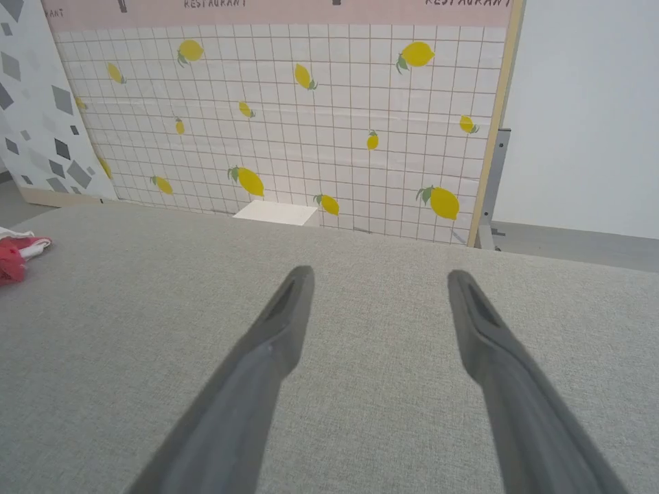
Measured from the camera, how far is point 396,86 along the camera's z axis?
79.1 centimetres

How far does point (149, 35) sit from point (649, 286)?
120.1 centimetres

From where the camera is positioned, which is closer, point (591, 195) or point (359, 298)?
point (359, 298)

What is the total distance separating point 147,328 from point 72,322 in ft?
0.261

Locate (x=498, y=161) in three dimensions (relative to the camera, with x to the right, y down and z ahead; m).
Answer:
(0.503, -0.254, 0.948)

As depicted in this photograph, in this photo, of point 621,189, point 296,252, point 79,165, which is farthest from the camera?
point 79,165

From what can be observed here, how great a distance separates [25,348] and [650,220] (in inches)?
54.04

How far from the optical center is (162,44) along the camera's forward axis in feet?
3.078

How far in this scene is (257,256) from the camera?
423 millimetres

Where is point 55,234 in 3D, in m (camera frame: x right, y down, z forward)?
(-0.383, -0.018, 0.511)

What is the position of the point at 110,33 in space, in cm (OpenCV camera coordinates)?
(-60.3, -59.1, 97.3)

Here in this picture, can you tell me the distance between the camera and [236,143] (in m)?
1.026

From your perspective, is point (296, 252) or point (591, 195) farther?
point (591, 195)

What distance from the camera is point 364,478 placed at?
208 millimetres

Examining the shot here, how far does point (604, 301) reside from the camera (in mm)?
325

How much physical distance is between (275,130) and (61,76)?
726 mm

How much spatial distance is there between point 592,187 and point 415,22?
69.9 cm

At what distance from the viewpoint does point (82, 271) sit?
414mm

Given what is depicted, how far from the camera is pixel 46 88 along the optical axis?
3.789 feet

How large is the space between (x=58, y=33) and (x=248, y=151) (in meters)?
0.653

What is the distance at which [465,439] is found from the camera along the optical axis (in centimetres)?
21.8

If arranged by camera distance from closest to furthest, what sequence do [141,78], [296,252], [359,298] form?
1. [359,298]
2. [296,252]
3. [141,78]

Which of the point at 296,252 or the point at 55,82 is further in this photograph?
the point at 55,82
